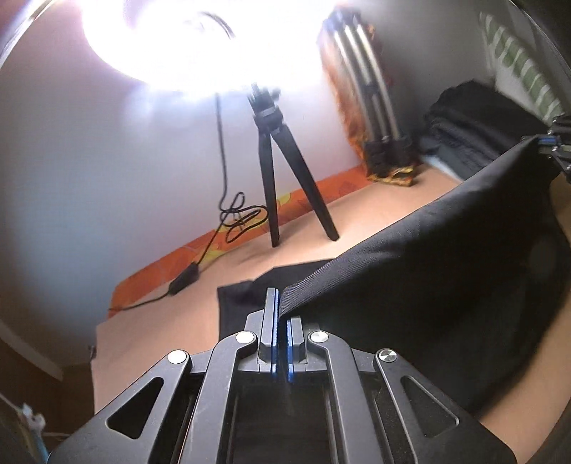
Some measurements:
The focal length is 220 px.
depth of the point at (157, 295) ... 313 mm
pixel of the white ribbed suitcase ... White ribbed suitcase not visible
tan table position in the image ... (171, 321)
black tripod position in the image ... (271, 171)
